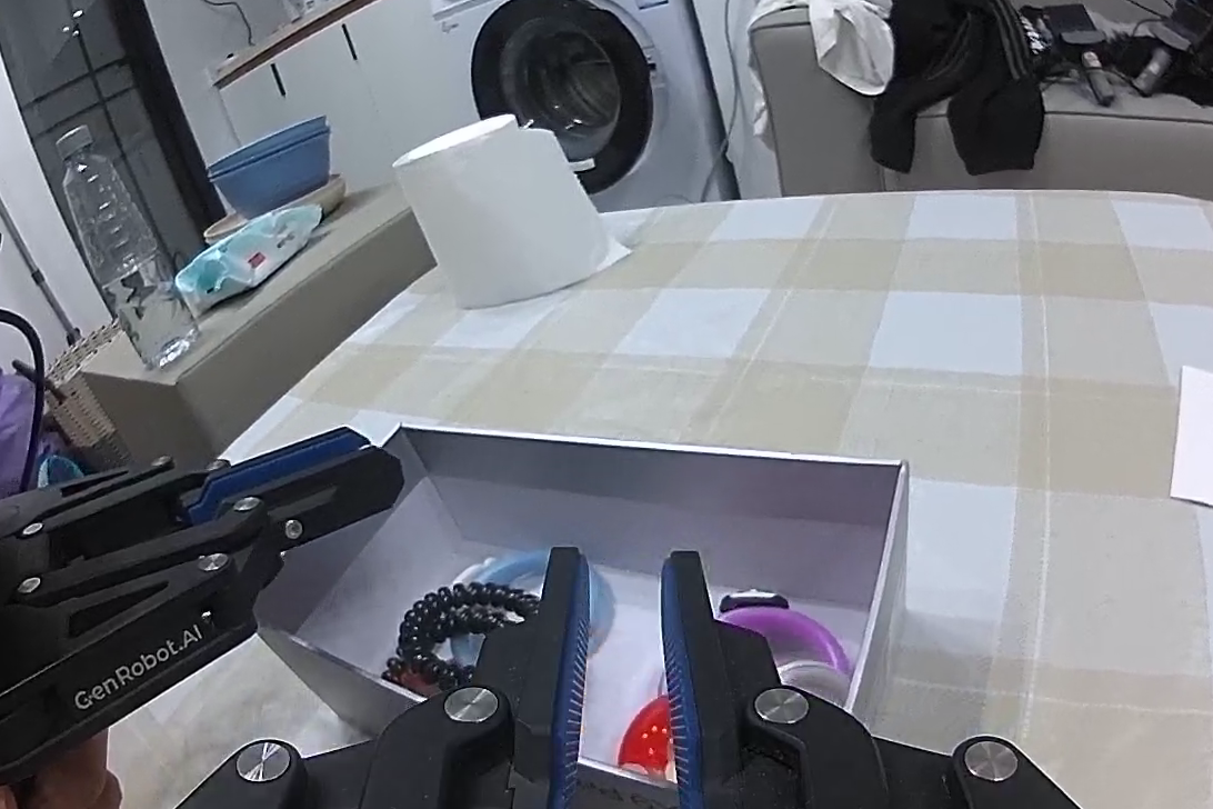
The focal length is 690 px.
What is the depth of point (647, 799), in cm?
11.8
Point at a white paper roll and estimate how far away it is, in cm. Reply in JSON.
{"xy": [511, 213], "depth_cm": 45.4}
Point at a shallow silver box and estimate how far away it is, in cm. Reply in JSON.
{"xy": [661, 486], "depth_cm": 20.6}
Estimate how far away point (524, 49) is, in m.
1.364
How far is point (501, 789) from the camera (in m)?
0.069
